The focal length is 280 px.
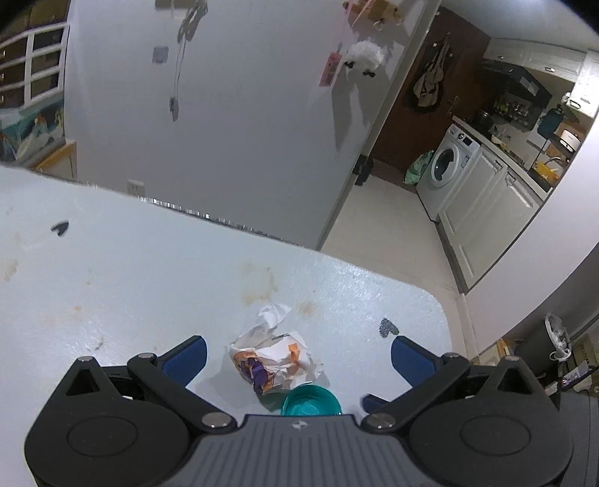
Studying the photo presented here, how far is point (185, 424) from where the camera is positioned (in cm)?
6.0

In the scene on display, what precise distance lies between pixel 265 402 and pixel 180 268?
0.16 metres

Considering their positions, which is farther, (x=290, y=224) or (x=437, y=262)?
(x=437, y=262)

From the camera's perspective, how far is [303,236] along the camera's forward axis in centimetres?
99.8

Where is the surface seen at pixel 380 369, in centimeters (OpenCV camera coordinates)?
(8.4, 9.9, 27.0)

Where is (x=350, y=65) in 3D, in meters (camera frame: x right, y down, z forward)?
(0.125, -0.501, 0.530)

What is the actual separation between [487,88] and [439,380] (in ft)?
10.76

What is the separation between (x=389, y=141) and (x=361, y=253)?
1668 mm

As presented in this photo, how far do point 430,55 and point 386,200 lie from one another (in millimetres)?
1610

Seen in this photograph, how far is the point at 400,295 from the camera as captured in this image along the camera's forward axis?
0.35 metres

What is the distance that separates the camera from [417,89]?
2122 millimetres

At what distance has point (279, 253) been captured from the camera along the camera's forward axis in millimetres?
337

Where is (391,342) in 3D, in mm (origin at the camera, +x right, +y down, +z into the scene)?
(103, 78, 296)

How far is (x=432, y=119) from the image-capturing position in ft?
7.58

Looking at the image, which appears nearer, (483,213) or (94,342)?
(94,342)

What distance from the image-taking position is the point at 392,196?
2379mm

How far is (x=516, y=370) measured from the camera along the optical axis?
70 millimetres

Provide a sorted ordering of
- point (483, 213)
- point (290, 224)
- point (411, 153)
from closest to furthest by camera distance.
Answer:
point (290, 224)
point (483, 213)
point (411, 153)

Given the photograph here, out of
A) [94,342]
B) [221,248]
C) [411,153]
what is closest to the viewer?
[94,342]

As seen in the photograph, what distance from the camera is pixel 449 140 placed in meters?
2.09

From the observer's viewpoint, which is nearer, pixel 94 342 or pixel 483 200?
pixel 94 342

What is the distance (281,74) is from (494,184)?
1627 mm

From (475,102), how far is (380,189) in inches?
59.63
